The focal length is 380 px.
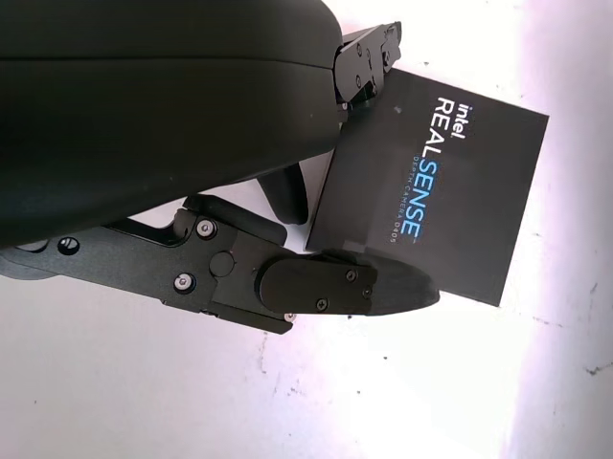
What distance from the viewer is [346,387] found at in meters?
0.181

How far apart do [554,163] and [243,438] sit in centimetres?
20.6

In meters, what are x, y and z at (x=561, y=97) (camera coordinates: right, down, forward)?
(0.130, -0.066, 0.190)

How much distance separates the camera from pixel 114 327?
0.187 meters

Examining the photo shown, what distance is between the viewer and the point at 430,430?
0.589 feet

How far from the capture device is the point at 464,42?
7.54 inches

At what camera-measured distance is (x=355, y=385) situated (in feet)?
0.595

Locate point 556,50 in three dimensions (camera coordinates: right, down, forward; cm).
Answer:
(12.9, -9.1, 19.2)

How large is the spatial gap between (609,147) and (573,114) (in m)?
0.025

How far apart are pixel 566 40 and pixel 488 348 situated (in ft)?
0.534

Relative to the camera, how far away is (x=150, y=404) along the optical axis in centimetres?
18.5

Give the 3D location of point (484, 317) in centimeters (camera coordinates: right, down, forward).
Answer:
(8.7, 4.5, 18.2)

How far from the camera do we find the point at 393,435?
180mm

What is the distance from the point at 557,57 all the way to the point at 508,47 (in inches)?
1.03

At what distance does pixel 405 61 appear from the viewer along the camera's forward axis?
0.625ft

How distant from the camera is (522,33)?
0.192 meters
